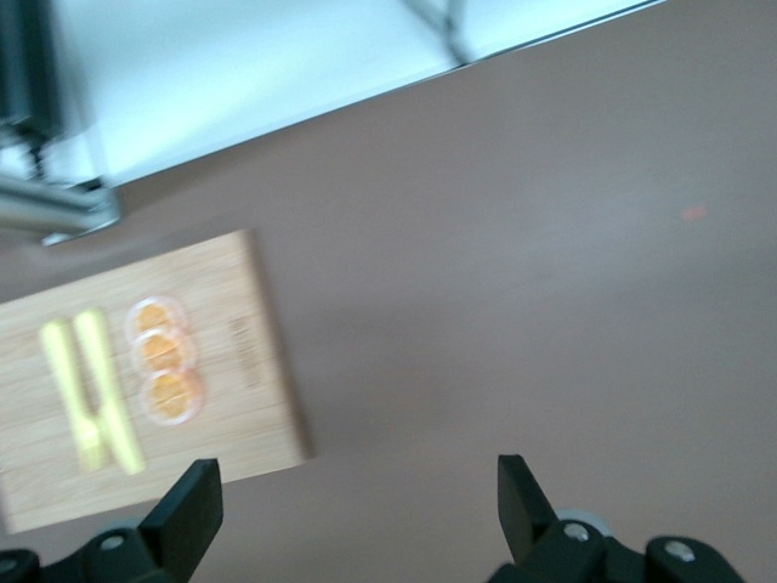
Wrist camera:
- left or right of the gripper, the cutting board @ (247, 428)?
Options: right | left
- left
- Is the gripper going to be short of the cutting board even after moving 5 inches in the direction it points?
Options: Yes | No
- Yes
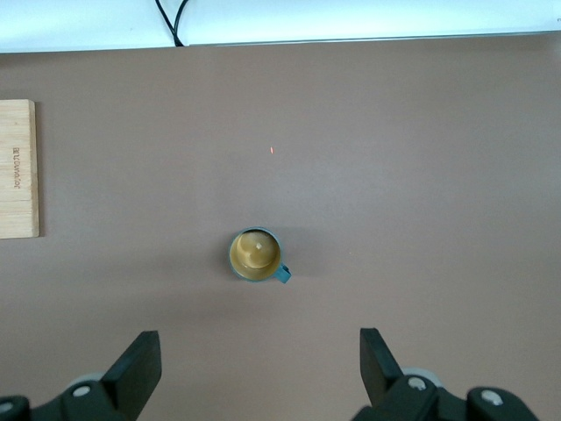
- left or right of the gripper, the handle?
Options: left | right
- right
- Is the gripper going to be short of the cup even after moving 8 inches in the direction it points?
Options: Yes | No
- Yes
